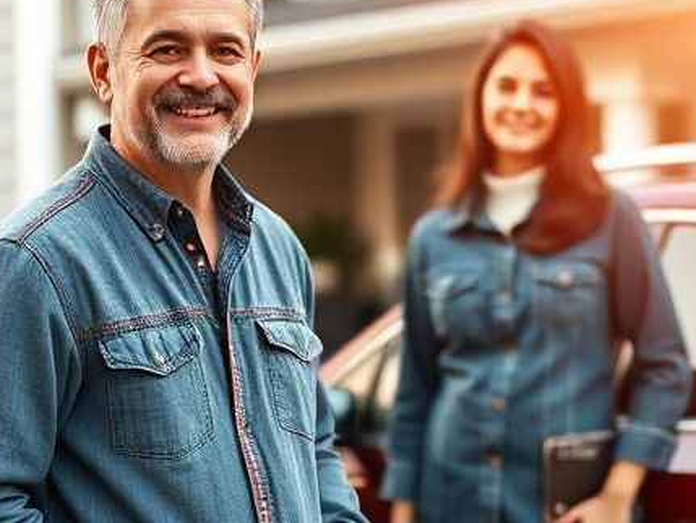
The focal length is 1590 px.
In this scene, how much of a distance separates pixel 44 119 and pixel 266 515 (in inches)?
324

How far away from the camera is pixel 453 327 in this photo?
3.53m

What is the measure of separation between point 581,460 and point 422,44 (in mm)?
5312

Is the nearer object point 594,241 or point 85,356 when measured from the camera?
point 85,356

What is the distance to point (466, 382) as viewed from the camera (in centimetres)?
350

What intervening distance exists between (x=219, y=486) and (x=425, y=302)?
4.88 feet

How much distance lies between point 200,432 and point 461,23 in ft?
19.9

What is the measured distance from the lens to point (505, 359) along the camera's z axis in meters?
3.47

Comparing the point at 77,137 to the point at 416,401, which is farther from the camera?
the point at 77,137

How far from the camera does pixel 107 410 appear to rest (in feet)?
7.08

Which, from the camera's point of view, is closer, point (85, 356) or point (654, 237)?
point (85, 356)

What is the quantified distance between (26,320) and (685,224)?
1959 millimetres

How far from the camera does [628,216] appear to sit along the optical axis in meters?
3.47

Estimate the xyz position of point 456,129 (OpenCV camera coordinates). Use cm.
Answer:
(88, -107, 1286)

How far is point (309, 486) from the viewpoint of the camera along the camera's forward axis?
7.97 feet

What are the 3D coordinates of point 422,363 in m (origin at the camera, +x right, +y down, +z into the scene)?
(0.17, 0.23, 3.68)

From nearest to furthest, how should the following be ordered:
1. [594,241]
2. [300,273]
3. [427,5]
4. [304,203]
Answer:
[300,273] < [594,241] < [427,5] < [304,203]

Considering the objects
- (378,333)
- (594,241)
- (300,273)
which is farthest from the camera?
(378,333)

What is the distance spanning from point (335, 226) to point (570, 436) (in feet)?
29.8

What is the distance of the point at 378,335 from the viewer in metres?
4.14

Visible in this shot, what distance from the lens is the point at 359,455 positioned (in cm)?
412

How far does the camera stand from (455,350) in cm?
356

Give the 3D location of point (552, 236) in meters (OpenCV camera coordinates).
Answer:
(0.45, -0.05, 3.46)
